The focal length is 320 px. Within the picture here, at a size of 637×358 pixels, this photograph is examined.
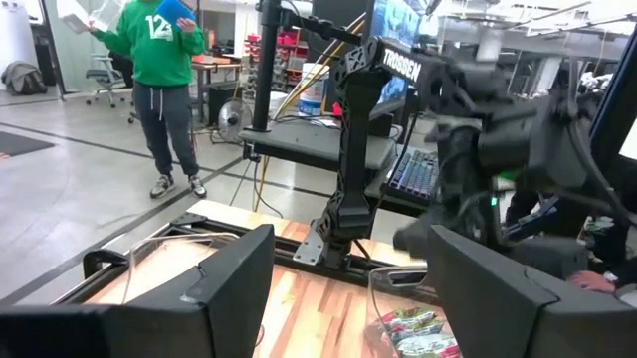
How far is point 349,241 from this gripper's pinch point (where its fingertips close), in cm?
54.4

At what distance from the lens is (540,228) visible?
19.66 inches

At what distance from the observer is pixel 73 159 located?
2.991m

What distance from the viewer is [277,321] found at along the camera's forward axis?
53.9 centimetres

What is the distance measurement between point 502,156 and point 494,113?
4.5 cm

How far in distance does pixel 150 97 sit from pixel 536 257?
8.177 ft

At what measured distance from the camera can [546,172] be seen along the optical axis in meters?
0.253

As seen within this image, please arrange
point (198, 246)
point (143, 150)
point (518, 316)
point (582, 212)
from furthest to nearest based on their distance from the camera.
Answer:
point (143, 150) > point (198, 246) > point (582, 212) > point (518, 316)

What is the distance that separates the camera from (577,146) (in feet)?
0.855

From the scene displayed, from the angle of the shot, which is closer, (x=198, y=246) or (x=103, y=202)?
(x=198, y=246)

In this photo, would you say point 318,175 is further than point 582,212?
Yes

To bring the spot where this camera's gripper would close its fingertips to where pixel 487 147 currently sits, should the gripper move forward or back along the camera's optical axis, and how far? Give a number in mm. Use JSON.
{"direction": "forward", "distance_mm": 188}

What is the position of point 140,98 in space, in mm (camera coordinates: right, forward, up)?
(-1268, 2246, 581)

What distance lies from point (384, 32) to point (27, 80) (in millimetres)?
5767

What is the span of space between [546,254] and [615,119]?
0.270 metres

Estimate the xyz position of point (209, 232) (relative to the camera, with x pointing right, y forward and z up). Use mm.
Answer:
(-251, 722, -114)

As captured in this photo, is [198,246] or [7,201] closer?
[198,246]

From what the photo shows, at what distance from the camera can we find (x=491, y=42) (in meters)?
4.022

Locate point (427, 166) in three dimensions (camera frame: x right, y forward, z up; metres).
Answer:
(0.360, 1.093, 0.051)

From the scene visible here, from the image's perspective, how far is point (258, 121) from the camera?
37.79 inches

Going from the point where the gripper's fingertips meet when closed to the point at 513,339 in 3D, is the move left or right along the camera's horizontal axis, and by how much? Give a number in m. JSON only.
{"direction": "right", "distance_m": 0.029}

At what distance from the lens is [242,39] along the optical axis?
181.44 inches

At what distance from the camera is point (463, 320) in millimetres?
83

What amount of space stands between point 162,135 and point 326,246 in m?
2.203

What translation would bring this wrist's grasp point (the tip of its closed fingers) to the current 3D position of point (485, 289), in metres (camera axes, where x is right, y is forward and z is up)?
(0.028, -0.036, -0.006)

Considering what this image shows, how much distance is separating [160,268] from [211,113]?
3675mm

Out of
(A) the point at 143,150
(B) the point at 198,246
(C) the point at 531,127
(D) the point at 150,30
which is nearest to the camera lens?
(C) the point at 531,127
